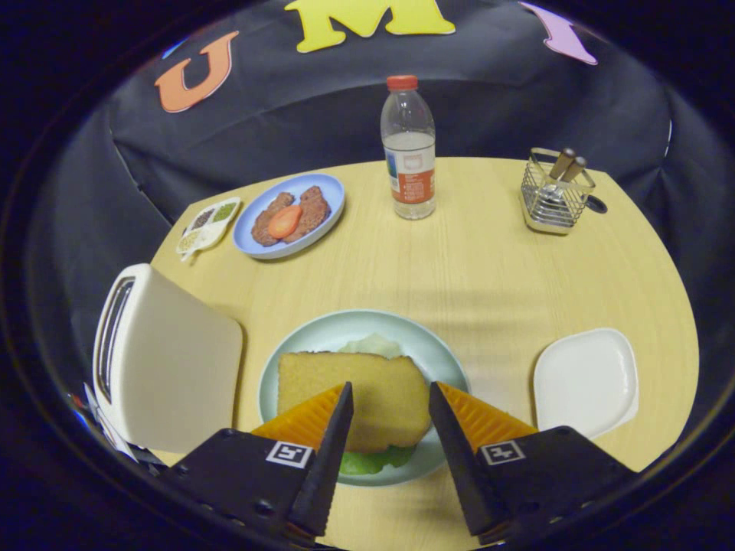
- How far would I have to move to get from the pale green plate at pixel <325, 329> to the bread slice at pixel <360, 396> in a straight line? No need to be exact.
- ~10cm
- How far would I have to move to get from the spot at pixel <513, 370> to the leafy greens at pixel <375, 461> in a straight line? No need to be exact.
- ~16cm
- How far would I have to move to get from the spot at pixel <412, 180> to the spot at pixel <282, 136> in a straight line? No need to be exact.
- ~46cm
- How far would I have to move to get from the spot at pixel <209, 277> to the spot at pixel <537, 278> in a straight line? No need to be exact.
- ~50cm
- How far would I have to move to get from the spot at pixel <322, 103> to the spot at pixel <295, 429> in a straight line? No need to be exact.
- ~64cm
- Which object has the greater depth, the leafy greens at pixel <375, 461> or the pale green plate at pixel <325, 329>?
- the pale green plate
